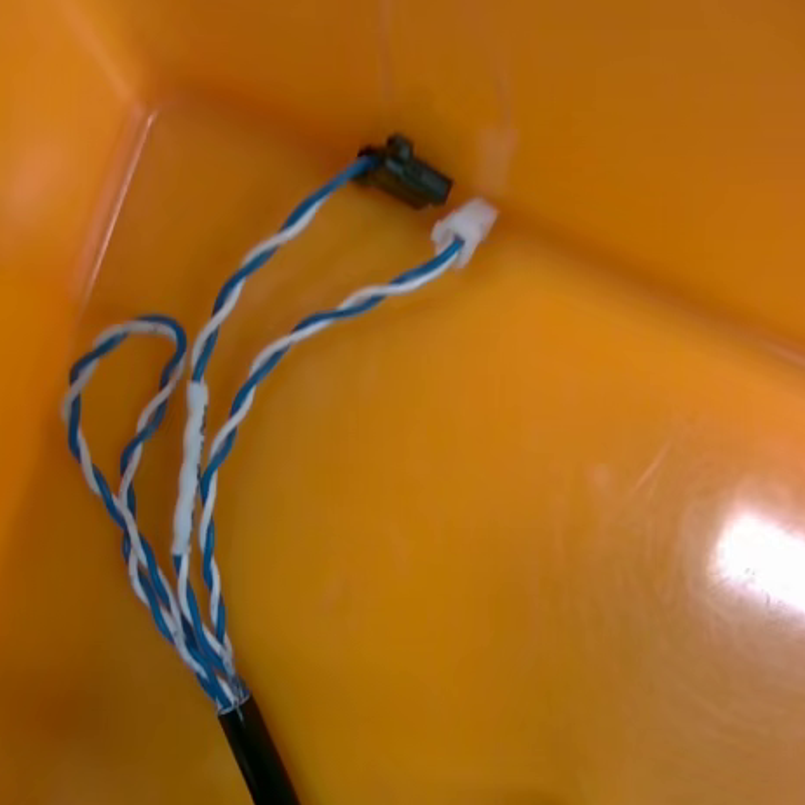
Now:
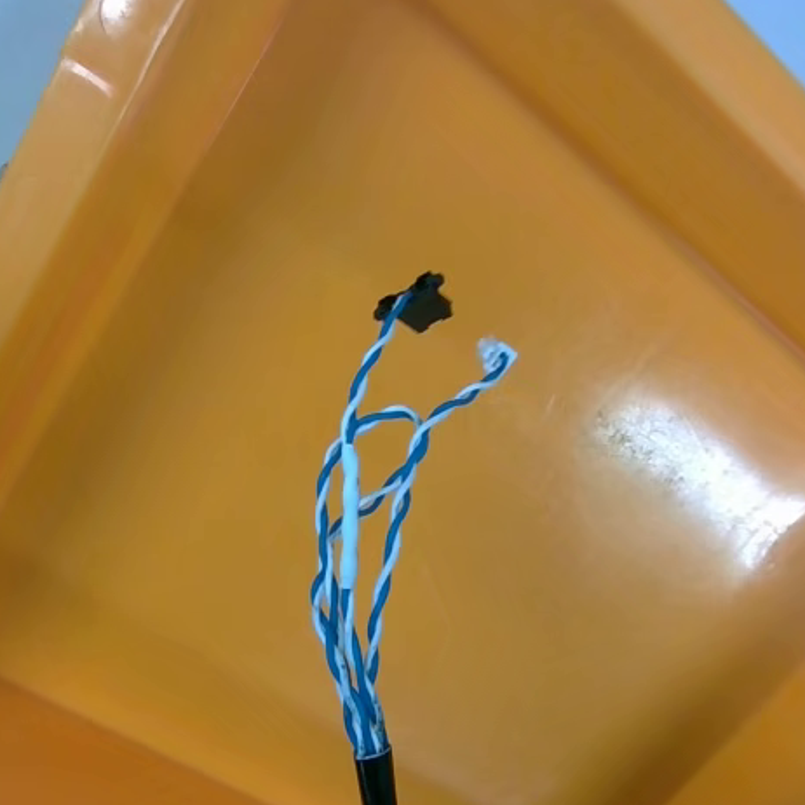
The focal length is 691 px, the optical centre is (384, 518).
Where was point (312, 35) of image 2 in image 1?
[162, 282]
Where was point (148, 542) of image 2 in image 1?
out of view
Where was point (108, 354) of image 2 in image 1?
out of view
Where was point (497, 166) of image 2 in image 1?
[602, 427]
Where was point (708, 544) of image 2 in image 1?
out of view
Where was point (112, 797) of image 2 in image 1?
out of view
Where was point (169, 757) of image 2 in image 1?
out of view
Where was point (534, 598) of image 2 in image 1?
out of view
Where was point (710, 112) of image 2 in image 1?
out of view
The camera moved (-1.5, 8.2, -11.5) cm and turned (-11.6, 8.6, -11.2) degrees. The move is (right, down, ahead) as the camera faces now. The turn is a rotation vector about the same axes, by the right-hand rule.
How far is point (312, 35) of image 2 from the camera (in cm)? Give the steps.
In image 1: (162, 282)
Lens distortion: small
With the camera's turn undone = (162, 282) rotated by (11.6, -8.6, 11.2) degrees = (85, 32)
Parallax in x = 85 - 312 = -227 px
Pixels from centre = 85 - 384 = -299 px
Depth = (focal length · move right - pixels from centre · move ahead) / parallax = (691 · (-1.5) - (-299) · (-11.5)) / (-227) = (-1036.5 - 3438.5) / (-227) = -4475 / (-227) = 19.7 cm
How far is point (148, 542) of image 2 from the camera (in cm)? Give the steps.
In image 1: out of view, so can't triangulate
Estimated depth ≈ 24.3 cm
